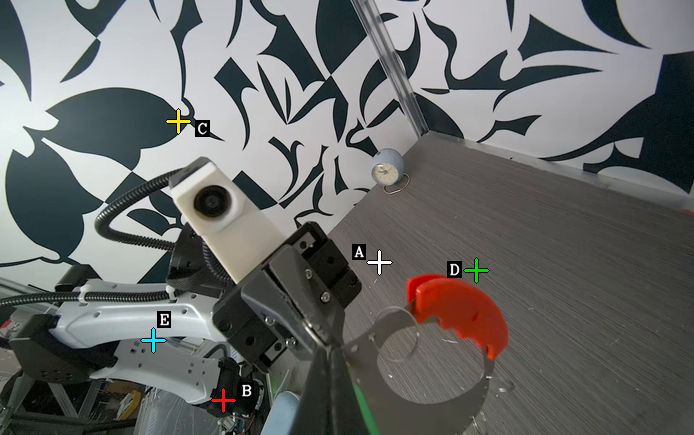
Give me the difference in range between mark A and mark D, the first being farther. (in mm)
140 millimeters
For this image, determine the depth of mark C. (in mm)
549 millimeters
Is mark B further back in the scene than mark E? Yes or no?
yes
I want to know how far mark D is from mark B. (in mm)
521 millimeters
